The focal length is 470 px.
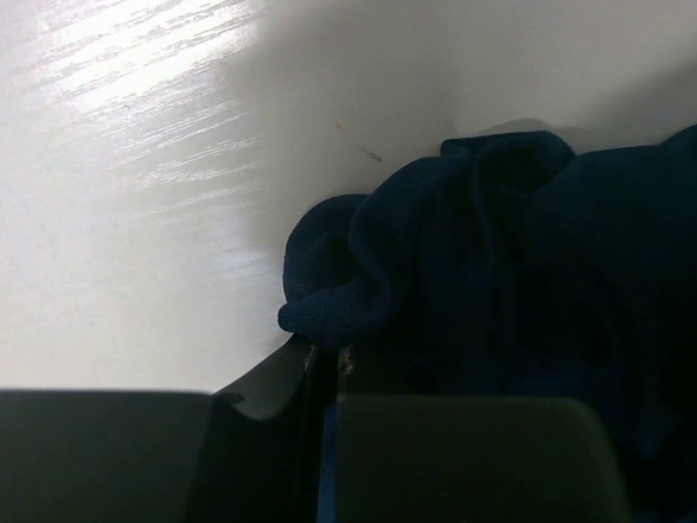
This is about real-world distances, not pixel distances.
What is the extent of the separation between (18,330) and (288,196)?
9.9cm

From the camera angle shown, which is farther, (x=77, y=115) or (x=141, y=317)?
(x=141, y=317)

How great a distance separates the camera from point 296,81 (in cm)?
10.7

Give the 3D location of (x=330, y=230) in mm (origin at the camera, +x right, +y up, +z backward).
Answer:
(-5, 8, -127)

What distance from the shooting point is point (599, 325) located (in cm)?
14.0

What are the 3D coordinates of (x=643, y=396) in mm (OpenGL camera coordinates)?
(95, -44, -149)

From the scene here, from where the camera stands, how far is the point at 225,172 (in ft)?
0.392

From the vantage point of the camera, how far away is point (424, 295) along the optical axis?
130 millimetres

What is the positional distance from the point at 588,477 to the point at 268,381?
0.063 metres

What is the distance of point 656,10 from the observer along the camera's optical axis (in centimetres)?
10.2

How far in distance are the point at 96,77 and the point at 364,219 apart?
0.070 m

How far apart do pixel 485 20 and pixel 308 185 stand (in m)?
0.057

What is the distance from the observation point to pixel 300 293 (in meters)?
0.134

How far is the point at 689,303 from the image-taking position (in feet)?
0.442

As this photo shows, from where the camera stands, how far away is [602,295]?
0.445 feet

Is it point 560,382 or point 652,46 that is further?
point 560,382

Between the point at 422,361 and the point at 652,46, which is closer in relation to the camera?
the point at 652,46

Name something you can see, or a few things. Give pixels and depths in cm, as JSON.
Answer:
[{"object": "shorts", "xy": [497, 265], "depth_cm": 13.0}]
